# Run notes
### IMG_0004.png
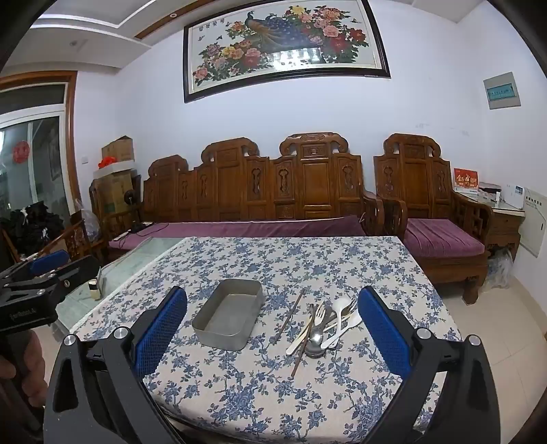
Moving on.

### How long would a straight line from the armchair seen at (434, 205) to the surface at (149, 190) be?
2.653 m.

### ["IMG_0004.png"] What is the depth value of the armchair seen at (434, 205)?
1.270 m.

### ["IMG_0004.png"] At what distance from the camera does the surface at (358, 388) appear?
0.276 m.

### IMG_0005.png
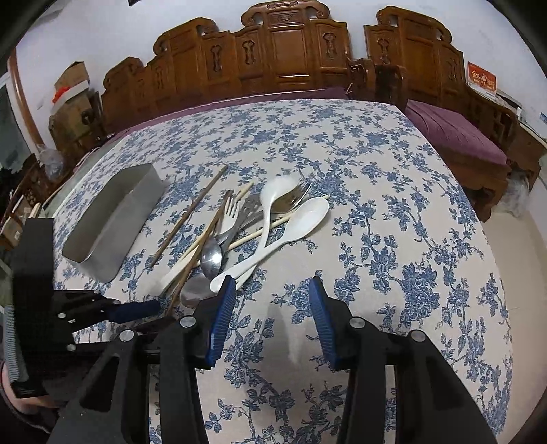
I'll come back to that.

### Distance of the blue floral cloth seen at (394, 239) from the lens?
0.209 m.

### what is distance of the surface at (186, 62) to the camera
1.004 m.

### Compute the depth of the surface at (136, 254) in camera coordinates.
0.250 m.

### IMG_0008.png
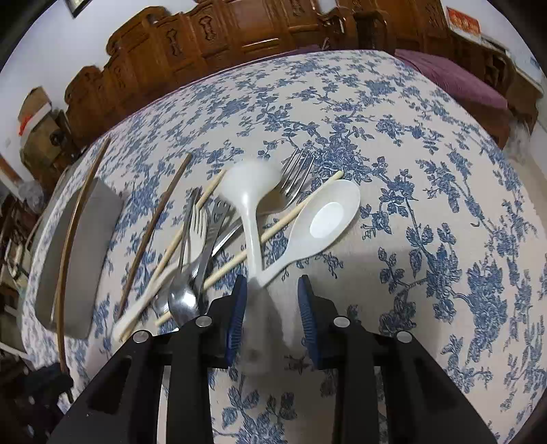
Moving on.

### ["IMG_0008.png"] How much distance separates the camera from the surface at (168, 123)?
0.343 m.

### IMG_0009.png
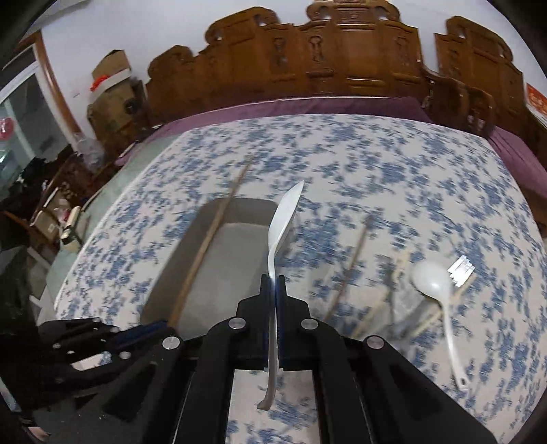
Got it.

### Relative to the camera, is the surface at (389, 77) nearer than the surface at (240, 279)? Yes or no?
No.

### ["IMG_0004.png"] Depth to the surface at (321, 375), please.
0.320 m.

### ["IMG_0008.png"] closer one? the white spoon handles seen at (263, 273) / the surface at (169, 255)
The white spoon handles seen at (263, 273).

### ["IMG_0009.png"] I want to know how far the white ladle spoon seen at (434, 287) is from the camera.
0.187 m.

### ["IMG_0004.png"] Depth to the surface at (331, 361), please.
0.349 m.

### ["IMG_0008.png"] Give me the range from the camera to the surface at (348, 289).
0.121 m.

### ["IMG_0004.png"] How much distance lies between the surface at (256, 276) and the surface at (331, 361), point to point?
0.394 m.

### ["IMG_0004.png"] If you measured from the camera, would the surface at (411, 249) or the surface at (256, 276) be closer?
The surface at (256, 276).

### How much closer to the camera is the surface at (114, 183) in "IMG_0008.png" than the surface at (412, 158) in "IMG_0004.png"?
1.000 m.

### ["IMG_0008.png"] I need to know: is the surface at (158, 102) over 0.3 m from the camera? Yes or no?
Yes.

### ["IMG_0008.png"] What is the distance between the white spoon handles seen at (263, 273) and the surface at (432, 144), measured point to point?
0.209 m.

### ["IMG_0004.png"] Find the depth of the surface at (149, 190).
1.933 m.

